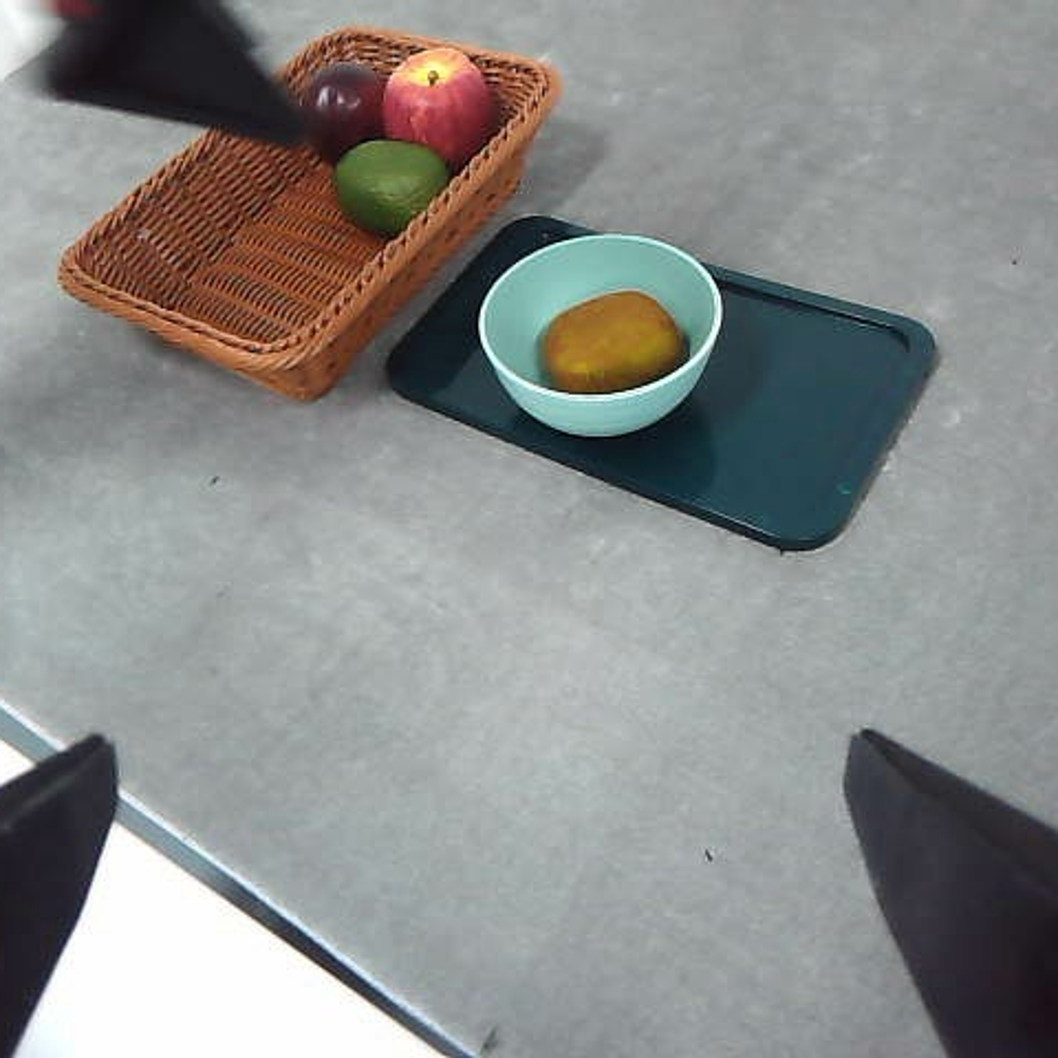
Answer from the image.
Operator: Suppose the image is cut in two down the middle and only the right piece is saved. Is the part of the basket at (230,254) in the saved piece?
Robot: no
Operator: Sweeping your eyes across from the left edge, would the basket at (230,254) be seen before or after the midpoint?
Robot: before
